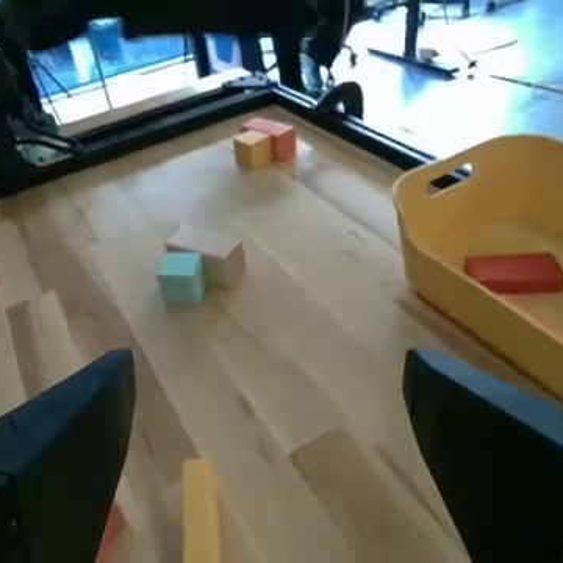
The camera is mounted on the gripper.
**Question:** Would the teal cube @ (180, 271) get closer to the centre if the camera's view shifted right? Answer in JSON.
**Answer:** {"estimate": "no"}

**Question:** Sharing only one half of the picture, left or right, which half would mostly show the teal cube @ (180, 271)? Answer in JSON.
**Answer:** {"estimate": "left"}

